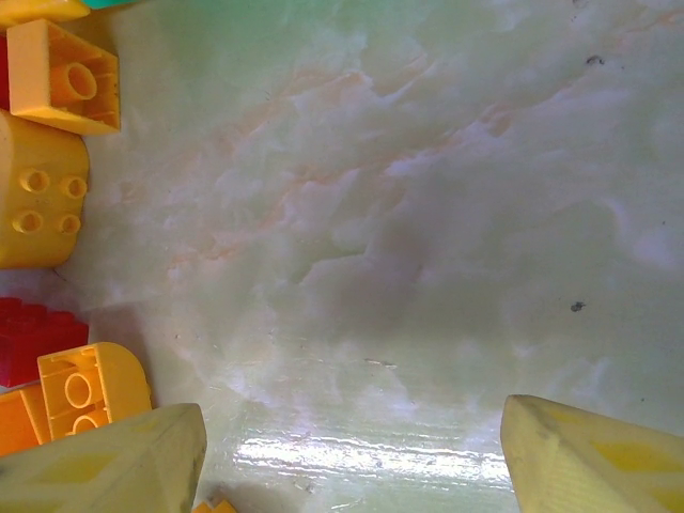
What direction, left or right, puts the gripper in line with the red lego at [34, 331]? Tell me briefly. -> From what I can see, left.
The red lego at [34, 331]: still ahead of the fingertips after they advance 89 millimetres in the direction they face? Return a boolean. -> False
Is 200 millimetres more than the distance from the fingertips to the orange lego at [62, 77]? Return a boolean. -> True
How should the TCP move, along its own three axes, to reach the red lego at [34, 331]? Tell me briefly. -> Go 122 millimetres left, 21 millimetres down and 63 millimetres forward.
